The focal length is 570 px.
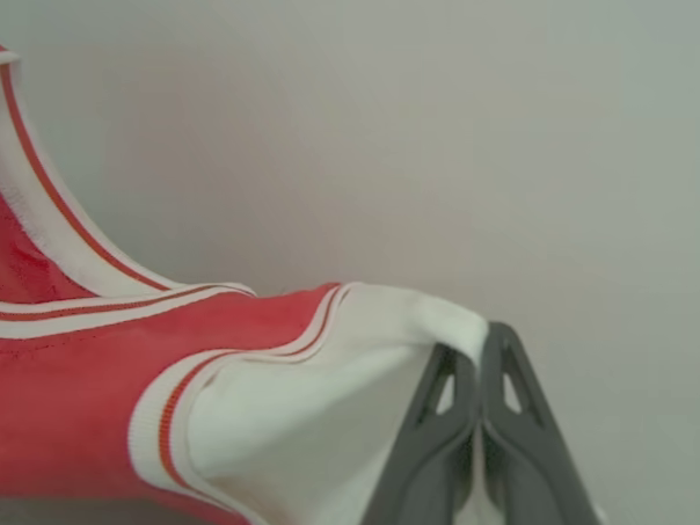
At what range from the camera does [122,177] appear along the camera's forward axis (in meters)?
0.504

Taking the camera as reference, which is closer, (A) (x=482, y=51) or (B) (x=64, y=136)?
(A) (x=482, y=51)

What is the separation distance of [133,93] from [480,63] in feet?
0.880

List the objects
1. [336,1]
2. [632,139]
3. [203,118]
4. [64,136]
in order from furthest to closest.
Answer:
[64,136]
[203,118]
[336,1]
[632,139]

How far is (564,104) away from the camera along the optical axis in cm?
29.1

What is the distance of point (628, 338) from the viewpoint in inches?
12.78

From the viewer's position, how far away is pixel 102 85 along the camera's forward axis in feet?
1.537

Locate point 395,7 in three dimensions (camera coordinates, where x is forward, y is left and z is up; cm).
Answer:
(32.0, -2.6, 14.0)

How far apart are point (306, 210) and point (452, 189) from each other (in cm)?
11.5

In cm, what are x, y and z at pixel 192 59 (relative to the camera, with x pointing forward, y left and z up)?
(41.2, 10.1, 13.4)

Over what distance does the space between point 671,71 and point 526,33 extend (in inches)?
2.99

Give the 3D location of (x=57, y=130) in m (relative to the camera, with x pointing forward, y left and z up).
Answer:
(0.518, 0.233, 0.106)

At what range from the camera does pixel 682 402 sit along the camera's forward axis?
0.321 metres

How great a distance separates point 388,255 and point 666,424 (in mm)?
221

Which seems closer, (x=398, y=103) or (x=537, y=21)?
(x=537, y=21)

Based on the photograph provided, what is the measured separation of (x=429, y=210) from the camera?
1.190ft

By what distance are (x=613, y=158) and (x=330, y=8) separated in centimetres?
18.2

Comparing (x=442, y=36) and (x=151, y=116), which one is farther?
(x=151, y=116)

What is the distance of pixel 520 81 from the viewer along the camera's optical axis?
0.299 m

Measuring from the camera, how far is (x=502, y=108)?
31.0cm

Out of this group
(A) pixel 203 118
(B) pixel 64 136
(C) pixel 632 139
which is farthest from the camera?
(B) pixel 64 136

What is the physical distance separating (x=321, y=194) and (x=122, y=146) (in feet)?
0.595

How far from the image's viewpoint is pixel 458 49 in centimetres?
31.0
